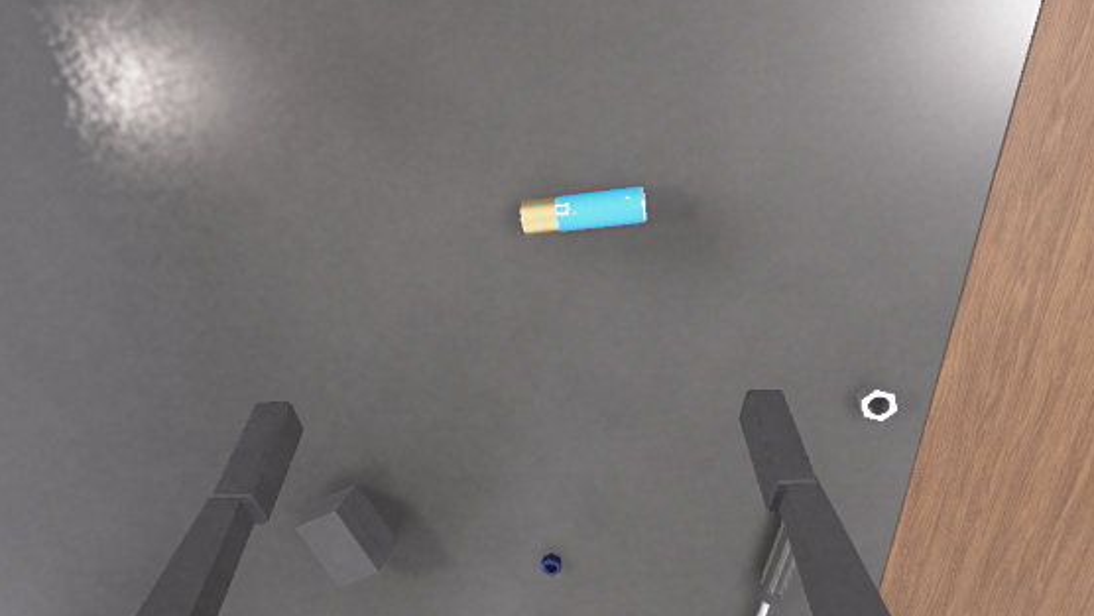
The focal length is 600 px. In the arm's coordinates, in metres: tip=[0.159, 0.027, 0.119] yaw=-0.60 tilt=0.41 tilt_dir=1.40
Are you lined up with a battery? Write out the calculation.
Battery: at (583, 211)
Where the gripper would land: (594, 258)
Gap right in the image ≈ -0.002 m
Gap up in the image ≈ 0.023 m
Image right, in the arm's axes = (cos(yaw), sin(yaw)) = (cos(-0.60), sin(-0.60)) = (0.825, -0.565)
Image up, in the arm's axes = (-sin(yaw), cos(yaw)) = (0.565, 0.825)
Move = gap right × image right + gap up × image up = -0.002 × (0.825, -0.565) + 0.023 × (0.565, 0.825) = (0.011, 0.020) m
Target = tip + move = (0.159, 0.027) + (0.011, 0.020) = (0.170, 0.047) m
Distance to move = √(0.011² + 0.020²) = 0.023 m
Lined up (within 0.02 m)? 0.023 ≥ 0.02, so no
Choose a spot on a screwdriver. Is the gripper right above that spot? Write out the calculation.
Screwdriver: at (772, 585)
Where the gripper would land: (594, 258)
Gap right in the image ≈ 0.085 m
Gap up in the image ≈ -0.155 m
Image right, in the arm's axes = (cos(yaw), sin(yaw)) = (cos(-0.60), sin(-0.60)) = (0.825, -0.565)
Image up, in the arm's axes = (-sin(yaw), cos(yaw)) = (0.565, 0.825)
Move = gap right × image right + gap up × image up = 0.085 × (0.825, -0.565) + (-0.155) × (0.565, 0.825) = (-0.017, -0.176) m
Target = tip + move = (0.159, 0.027) + (-0.017, -0.176) = (0.142, -0.149) m
Distance to move = √((-0.017)² + (-0.176)²) = 0.177 m
Lined up (within 0.02 m)? 0.177 ≥ 0.02, so no
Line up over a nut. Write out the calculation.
Nut: at (882, 408)
Where the gripper would land: (594, 258)
Gap right in the image ≈ 0.124 m
Gap up in the image ≈ -0.063 m
Image right, in the arm's axes = (cos(yaw), sin(yaw)) = (cos(-0.60), sin(-0.60)) = (0.825, -0.565)
Image up, in the arm's axes = (-sin(yaw), cos(yaw)) = (0.565, 0.825)
Move = gap right × image right + gap up × image up = 0.124 × (0.825, -0.565) + (-0.063) × (0.565, 0.825) = (0.067, -0.122) m
Target = tip + move = (0.159, 0.027) + (0.067, -0.122) = (0.226, -0.095) m
Distance to move = √(0.067² + (-0.122)²) = 0.139 m
Lined up already (within 0.02 m)? 0.139 ≥ 0.02, so no
